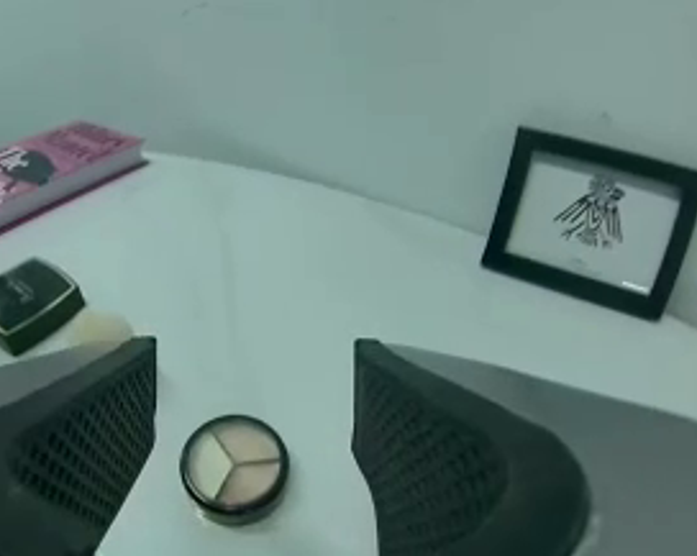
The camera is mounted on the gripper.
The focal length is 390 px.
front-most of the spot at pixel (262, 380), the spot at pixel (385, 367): the spot at pixel (385, 367)
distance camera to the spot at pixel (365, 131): 14.1 in
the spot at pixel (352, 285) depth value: 11.9 in
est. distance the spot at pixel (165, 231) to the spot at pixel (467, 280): 10.2 in
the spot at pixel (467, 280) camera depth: 12.6 in
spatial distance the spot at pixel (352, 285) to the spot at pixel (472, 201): 5.5 in
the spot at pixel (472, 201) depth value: 13.9 in
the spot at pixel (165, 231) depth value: 12.6 in
